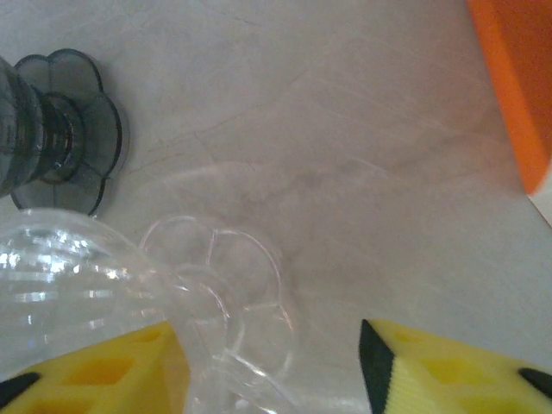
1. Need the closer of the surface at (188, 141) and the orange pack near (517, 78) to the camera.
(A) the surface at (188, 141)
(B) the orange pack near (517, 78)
(B) the orange pack near (517, 78)
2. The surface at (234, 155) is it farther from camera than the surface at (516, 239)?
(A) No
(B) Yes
(B) Yes
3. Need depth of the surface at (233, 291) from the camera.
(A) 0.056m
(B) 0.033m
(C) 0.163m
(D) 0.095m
(C) 0.163m
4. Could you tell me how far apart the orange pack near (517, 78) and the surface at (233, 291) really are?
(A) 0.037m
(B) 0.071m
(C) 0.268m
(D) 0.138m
(D) 0.138m
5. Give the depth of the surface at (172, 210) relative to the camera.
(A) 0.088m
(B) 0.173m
(B) 0.173m
